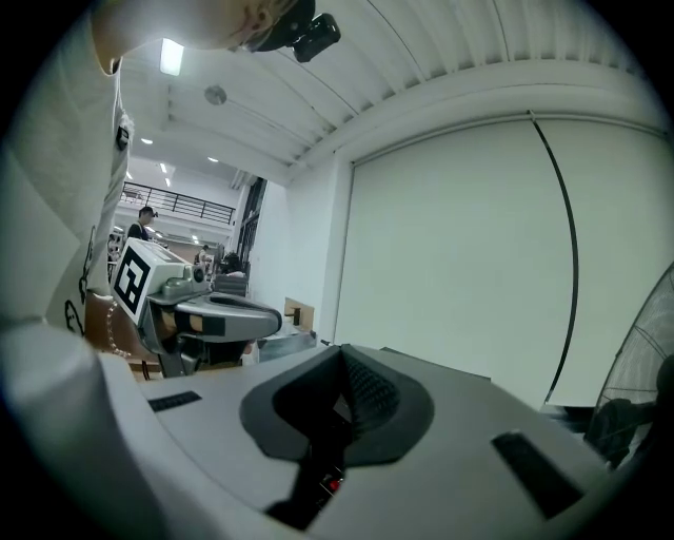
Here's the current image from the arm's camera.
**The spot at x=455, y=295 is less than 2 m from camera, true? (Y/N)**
Y

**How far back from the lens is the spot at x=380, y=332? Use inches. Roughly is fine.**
It's roughly 45 in from the lens.

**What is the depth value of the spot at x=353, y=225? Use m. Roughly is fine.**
Around 1.48 m.

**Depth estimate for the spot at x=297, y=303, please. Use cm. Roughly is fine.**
The camera is 164 cm from the spot at x=297, y=303.

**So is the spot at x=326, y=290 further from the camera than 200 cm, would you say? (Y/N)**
N

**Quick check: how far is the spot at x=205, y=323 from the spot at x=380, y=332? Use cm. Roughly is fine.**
About 121 cm, straight-line.

